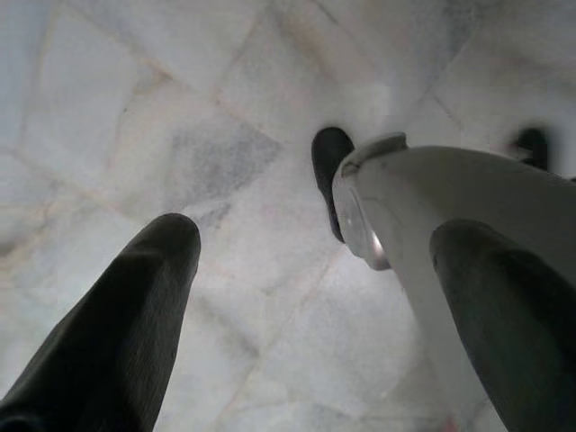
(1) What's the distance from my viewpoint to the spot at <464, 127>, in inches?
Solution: ~22 inches
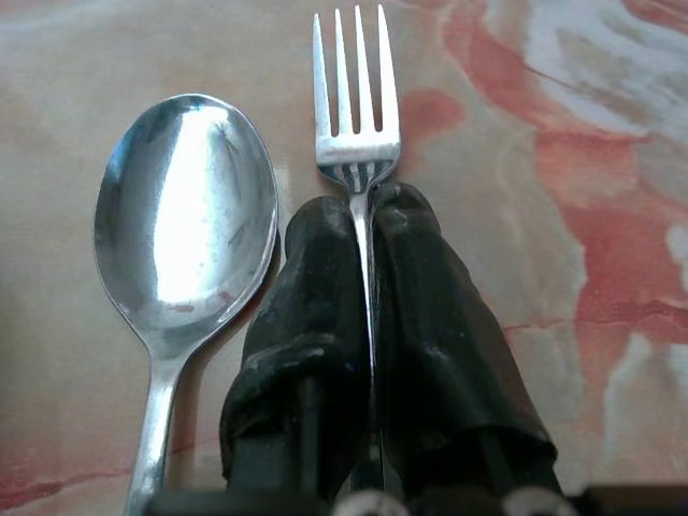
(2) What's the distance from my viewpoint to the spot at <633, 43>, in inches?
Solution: ~6 inches
